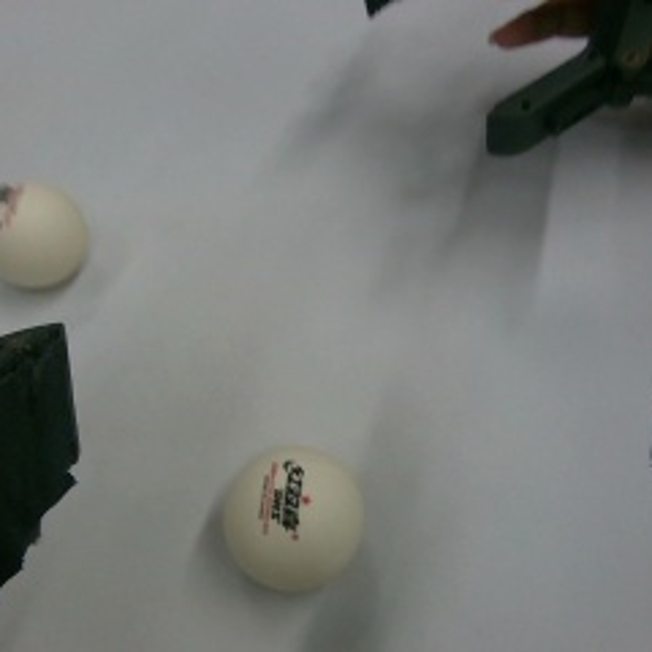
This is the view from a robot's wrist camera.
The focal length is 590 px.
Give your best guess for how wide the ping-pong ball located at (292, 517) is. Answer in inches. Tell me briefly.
Probably around 1.5 inches.
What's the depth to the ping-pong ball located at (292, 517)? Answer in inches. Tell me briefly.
Roughly 5.9 inches from the viewpoint.
